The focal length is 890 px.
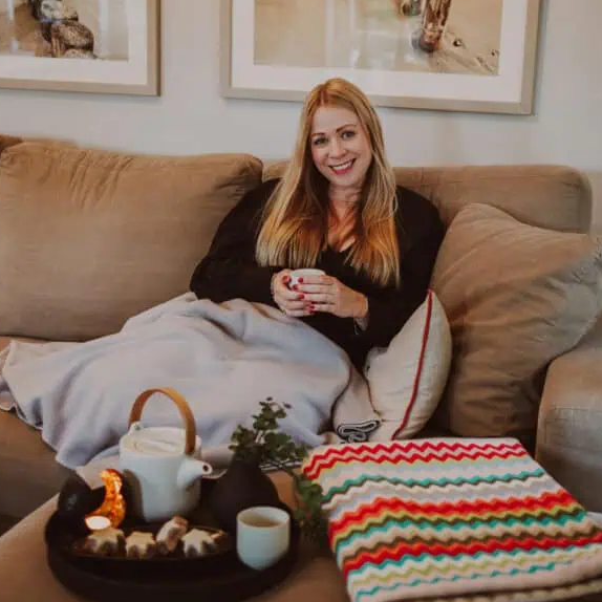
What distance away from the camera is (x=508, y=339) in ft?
5.96

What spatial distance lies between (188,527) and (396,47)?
5.22 feet

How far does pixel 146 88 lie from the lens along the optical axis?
270cm

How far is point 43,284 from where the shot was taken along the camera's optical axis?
2.40 meters

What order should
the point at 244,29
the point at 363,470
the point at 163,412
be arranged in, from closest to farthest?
the point at 363,470 < the point at 163,412 < the point at 244,29

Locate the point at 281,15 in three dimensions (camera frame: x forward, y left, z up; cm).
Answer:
(253, 6, 81)

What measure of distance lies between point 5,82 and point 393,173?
1.36 meters

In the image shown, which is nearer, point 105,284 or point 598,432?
point 598,432

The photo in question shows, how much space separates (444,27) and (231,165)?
0.68 metres

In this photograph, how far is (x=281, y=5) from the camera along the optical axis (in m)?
2.52

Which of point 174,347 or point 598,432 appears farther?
point 174,347

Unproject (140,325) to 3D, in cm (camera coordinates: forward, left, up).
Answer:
(212, 38, -6)

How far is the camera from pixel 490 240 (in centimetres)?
195

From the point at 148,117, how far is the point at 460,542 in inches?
72.6

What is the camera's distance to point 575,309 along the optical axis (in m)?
1.80

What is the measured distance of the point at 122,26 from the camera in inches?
106

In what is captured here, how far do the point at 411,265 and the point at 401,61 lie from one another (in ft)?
2.28

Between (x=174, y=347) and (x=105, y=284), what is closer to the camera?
(x=174, y=347)

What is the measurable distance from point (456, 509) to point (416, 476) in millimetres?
109

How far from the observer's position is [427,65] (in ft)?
8.01

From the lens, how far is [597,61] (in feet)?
7.62

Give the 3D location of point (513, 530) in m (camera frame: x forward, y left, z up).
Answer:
(1.34, -0.32, -0.34)

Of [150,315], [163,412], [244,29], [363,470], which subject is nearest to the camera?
[363,470]
